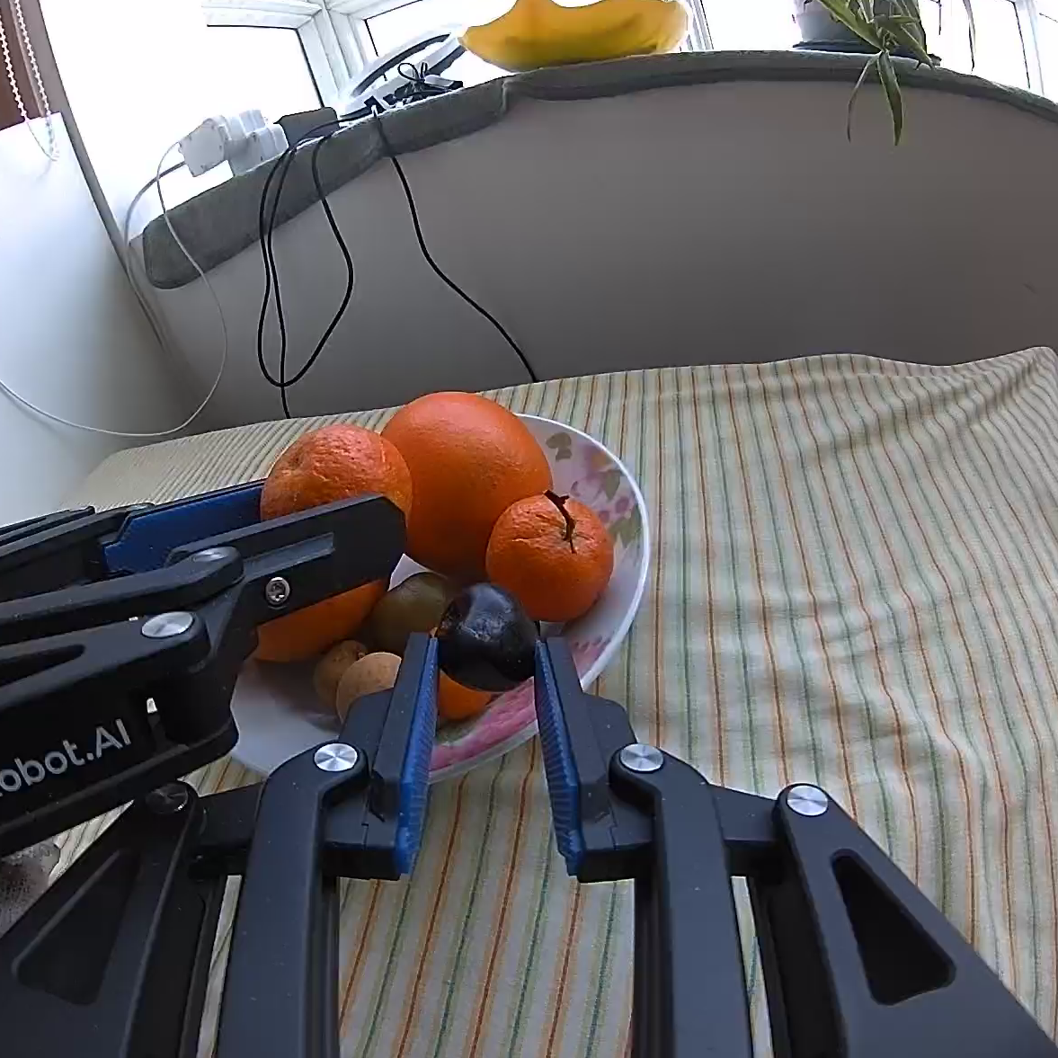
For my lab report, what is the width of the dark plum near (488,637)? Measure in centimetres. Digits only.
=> 2.2
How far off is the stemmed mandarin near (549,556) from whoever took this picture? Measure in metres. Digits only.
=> 0.148
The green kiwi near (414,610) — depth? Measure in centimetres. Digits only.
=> 17.2
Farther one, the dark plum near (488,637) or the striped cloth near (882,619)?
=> striped cloth
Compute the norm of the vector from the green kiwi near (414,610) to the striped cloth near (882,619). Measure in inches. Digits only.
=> 6.2
